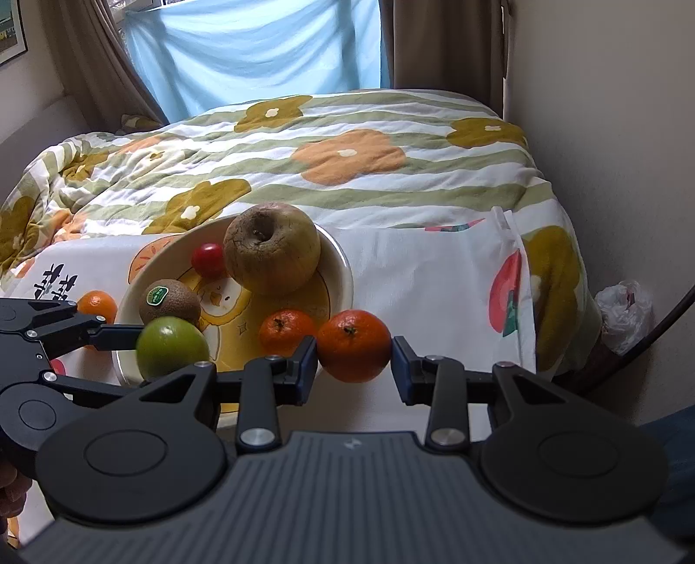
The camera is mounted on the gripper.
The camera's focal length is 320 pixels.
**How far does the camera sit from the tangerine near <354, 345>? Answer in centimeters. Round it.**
The tangerine near <354, 345> sits about 13 centimeters away.

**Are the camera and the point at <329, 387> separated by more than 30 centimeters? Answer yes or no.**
No

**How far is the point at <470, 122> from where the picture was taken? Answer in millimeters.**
Maybe 864 millimeters.

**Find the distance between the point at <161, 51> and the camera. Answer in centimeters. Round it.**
Looks like 117 centimeters.

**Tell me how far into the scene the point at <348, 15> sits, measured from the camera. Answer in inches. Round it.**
The depth is 44 inches.

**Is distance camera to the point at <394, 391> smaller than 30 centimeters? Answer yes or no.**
Yes

